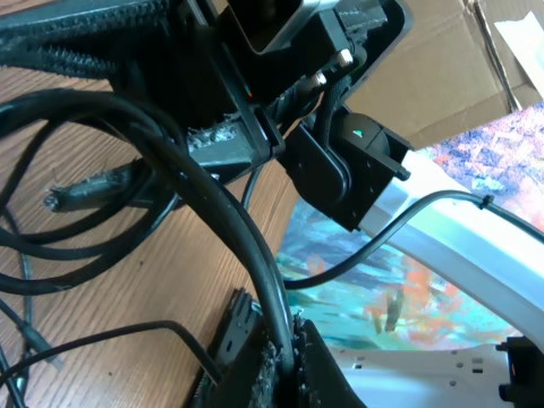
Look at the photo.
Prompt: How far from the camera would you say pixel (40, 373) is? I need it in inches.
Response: The depth is 13.8 in.

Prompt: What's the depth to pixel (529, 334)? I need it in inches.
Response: Close to 9.9 in.

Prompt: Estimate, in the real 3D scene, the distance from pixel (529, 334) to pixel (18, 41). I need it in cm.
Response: I'd say 33.3 cm.

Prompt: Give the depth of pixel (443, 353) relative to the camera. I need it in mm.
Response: Its depth is about 325 mm.

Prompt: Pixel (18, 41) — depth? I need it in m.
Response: It's about 0.131 m away.

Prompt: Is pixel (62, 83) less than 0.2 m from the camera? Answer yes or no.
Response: no

